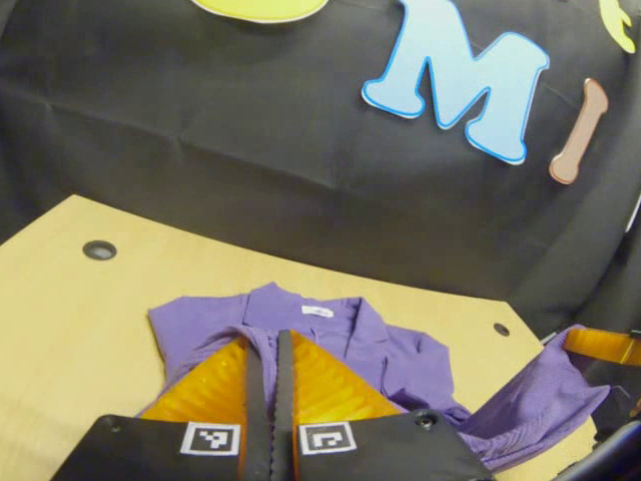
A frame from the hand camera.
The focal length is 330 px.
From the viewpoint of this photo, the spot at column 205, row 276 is 52.0 centimetres away.
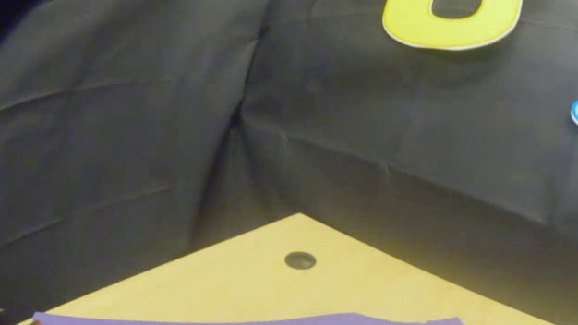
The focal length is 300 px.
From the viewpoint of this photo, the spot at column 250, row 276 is 45.4 centimetres away.
